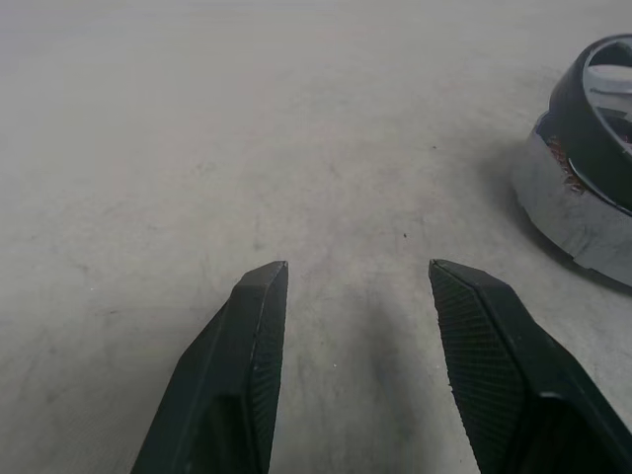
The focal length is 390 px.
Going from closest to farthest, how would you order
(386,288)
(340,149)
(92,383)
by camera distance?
(92,383), (386,288), (340,149)

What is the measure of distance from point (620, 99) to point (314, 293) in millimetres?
138

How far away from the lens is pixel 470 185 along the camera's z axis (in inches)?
5.86

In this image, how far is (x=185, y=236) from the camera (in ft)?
0.39

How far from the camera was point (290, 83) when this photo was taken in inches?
7.36

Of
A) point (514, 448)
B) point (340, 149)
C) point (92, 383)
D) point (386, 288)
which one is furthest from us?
point (340, 149)

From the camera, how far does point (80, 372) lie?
87 mm

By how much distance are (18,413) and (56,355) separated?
0.01 metres

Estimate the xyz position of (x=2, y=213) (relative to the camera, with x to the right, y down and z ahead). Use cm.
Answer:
(-9.6, -0.8, 11.7)

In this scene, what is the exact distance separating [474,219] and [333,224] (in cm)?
5.0

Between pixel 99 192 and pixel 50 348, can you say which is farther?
pixel 99 192

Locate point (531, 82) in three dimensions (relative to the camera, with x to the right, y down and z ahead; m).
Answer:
(0.120, -0.087, 0.214)

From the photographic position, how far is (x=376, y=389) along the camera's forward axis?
0.293 feet

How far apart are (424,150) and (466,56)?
0.11 meters

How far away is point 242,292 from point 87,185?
0.08 metres

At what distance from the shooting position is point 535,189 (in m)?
0.13

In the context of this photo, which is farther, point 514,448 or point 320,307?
point 320,307

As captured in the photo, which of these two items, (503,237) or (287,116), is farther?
(287,116)

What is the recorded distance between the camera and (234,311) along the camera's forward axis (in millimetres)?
81

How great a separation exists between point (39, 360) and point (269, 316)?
0.05 metres

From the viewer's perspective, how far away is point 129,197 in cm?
12.7

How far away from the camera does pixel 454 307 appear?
0.09m

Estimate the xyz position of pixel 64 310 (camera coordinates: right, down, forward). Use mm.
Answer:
(-64, 18, 98)
